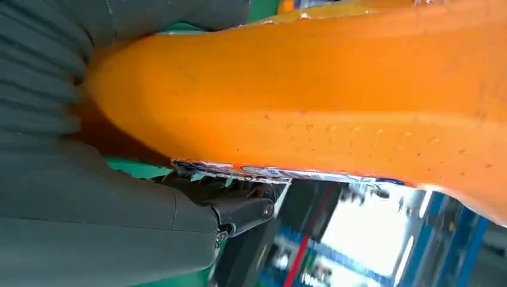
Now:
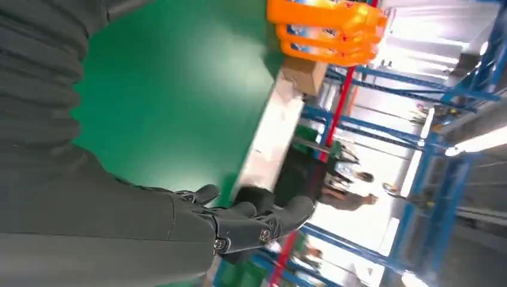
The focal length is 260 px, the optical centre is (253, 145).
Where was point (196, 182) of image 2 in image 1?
hidden
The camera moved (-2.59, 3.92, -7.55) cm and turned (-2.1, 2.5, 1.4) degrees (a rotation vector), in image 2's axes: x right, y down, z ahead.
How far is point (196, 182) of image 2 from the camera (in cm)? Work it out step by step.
Same point in image 1: hidden, so can't triangulate
Depth: about 59.8 cm
